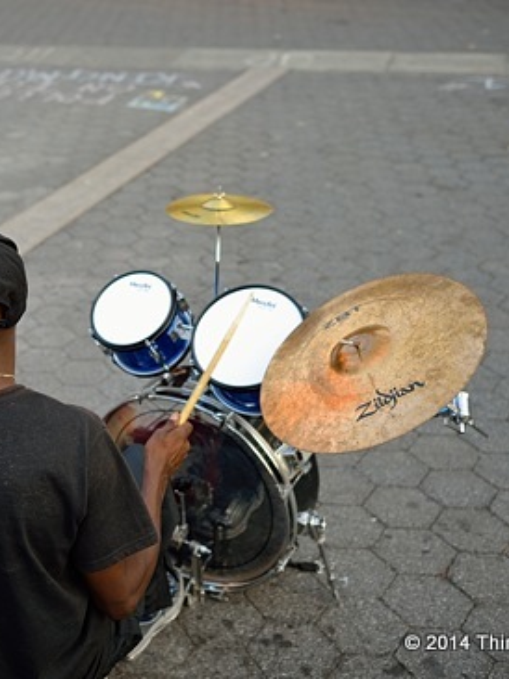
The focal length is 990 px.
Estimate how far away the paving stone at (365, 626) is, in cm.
357.2
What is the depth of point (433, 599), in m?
3.676
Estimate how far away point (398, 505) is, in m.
4.195
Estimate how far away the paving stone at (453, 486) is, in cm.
428.5
